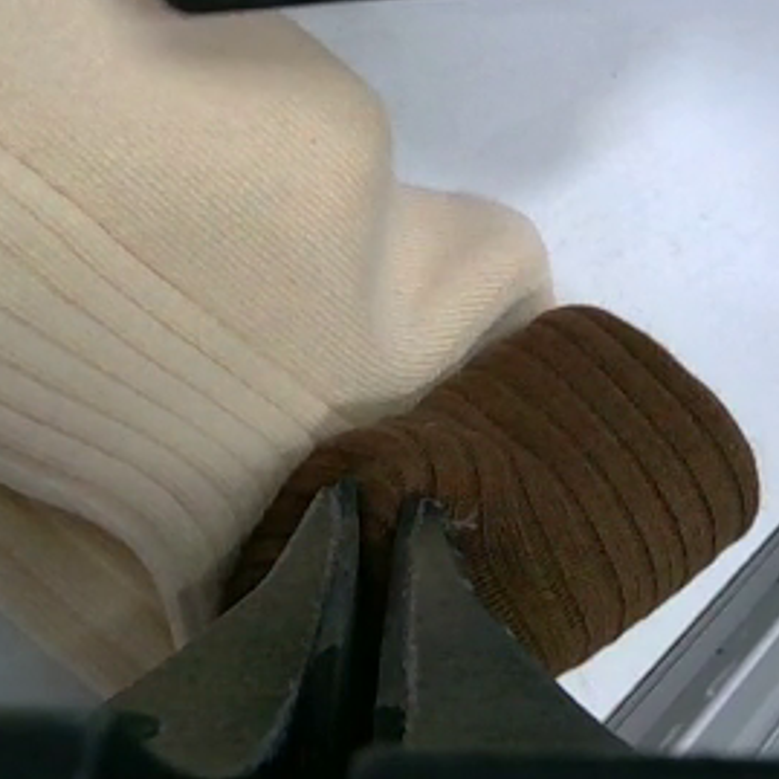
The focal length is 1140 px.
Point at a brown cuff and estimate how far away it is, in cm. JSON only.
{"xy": [589, 467], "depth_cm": 15.7}
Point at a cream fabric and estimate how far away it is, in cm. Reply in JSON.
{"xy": [15, 256], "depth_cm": 12.7}
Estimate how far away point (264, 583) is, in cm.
11.0
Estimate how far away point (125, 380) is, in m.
0.14
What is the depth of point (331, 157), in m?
0.15
